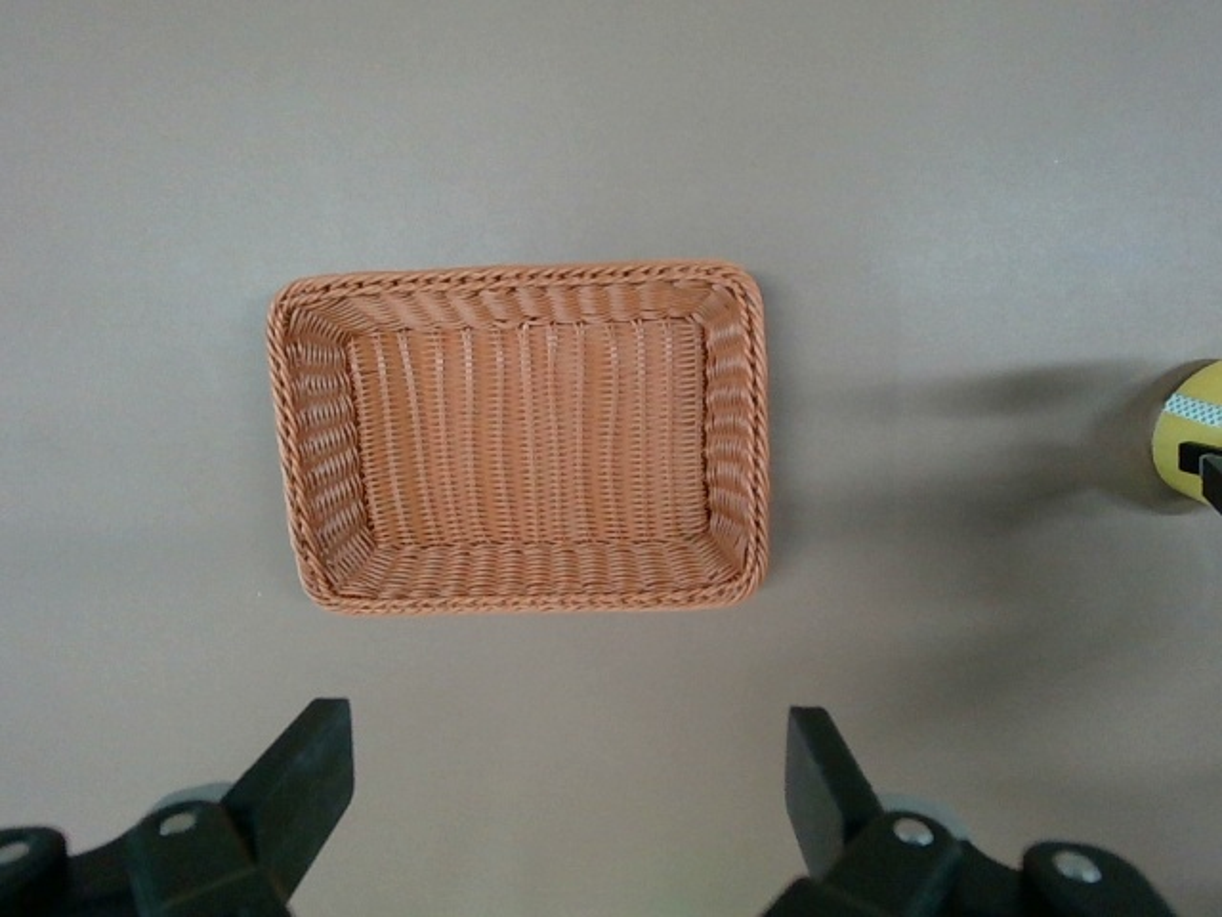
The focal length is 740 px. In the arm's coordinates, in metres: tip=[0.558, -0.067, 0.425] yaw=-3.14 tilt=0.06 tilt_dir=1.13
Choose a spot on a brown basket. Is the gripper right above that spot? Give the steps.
Brown basket: at (510, 438)
Going straight down, the gripper lands at: (618, 469)
Error right in the picture ≈ -0.084 m
Error up in the picture ≈ 0.025 m
Picture right, in the arm's axes = (cos(yaw), sin(yaw)) = (cos(-3.14), sin(-3.14)) = (-1.000, -0.002)
Picture up, in the arm's axes = (-sin(yaw), cos(yaw)) = (0.002, -1.000)
Move = error right × picture right + error up × picture up = -0.084 × (-1.000, -0.002) + 0.025 × (0.002, -1.000) = (0.084, -0.025) m
Goal = tip + move = (0.558, -0.067) + (0.084, -0.025) = (0.642, -0.092) m
Distance to move = √(0.084² + (-0.025)²) = 0.088 m
Lined up (within 0.02 m)? 0.088 ≥ 0.02, so no
